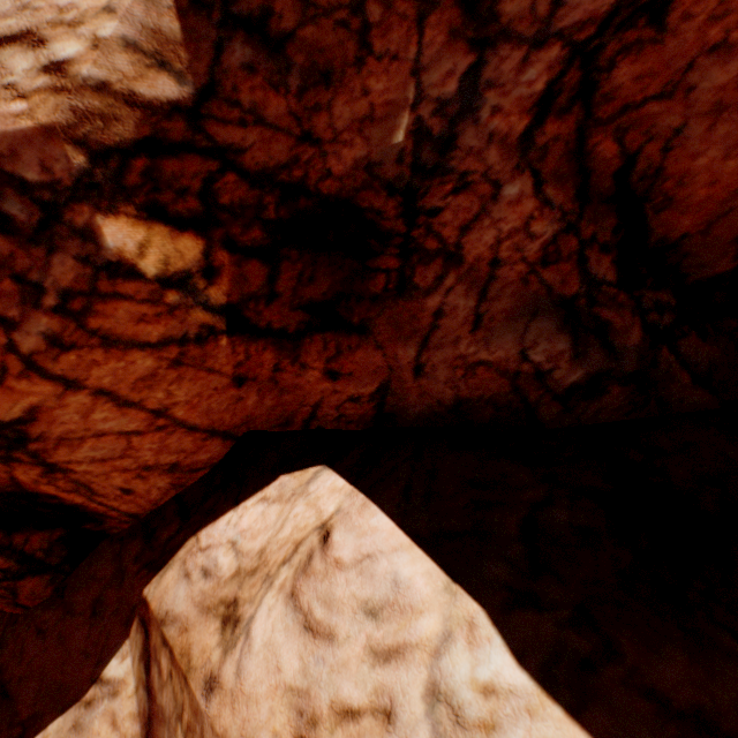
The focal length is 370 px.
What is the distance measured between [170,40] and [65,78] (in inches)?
40.9

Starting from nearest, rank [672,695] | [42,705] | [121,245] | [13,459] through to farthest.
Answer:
[672,695], [121,245], [13,459], [42,705]

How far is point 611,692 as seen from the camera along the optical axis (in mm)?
2406

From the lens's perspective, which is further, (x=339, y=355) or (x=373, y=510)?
(x=339, y=355)

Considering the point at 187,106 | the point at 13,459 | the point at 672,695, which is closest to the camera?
the point at 672,695

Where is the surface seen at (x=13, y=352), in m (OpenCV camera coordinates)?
(-3.56, -0.17, 3.69)

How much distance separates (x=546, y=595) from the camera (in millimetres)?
2887

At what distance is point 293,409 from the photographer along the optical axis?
16.7 ft

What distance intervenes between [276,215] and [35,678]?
22.2 ft

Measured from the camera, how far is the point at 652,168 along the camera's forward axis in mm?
3949

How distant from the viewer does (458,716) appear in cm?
256

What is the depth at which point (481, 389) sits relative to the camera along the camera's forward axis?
4.60 meters

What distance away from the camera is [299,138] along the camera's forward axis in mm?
4051

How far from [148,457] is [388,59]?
5.41 meters

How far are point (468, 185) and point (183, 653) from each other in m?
5.73

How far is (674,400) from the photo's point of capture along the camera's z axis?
4.38m

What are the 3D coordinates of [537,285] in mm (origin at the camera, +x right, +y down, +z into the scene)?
(1958, -969, 4277)

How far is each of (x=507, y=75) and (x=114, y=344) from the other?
4.94m

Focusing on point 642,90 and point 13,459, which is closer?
point 642,90

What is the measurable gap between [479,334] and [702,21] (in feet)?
11.8

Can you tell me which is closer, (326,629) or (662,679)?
(662,679)

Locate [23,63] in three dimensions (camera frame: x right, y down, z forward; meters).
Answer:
(-3.10, -2.74, 3.31)

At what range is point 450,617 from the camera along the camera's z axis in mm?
2895
